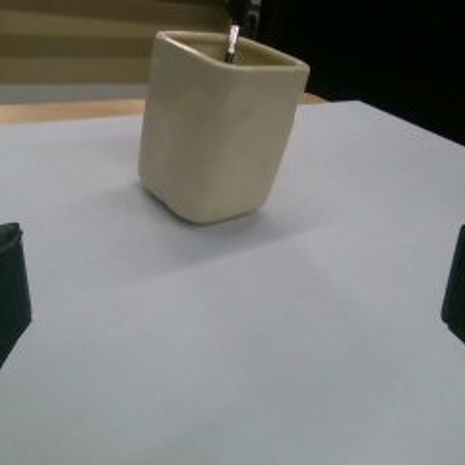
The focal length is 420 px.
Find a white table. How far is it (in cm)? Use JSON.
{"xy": [188, 320], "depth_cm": 21.8}
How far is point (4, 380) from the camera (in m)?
0.17
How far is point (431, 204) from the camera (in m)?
0.40
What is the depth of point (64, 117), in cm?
46.3
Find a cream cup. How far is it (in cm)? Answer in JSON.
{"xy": [219, 124], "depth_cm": 24.2}
